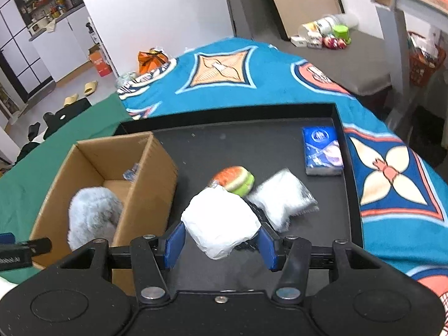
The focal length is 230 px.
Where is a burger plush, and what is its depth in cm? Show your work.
Position in the image: (235, 179)
Edge pixels: (220, 170), (252, 188)
Apparent span = sqrt((252 - 220)**2 + (188 - 170)**2) = 37 px
True span ~ 4.9 cm
Distance from the camera = focal length * true span / apparent span = 230 * 4.9 / 37 = 30.5 cm
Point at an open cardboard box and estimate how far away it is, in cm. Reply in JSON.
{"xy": [159, 165], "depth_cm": 28.4}
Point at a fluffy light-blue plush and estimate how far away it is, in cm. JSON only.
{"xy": [94, 211], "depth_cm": 25.2}
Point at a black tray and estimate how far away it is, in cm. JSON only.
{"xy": [276, 146], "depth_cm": 34.7}
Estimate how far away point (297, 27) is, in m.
0.630
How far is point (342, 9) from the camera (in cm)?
66.7
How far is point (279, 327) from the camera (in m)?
0.044
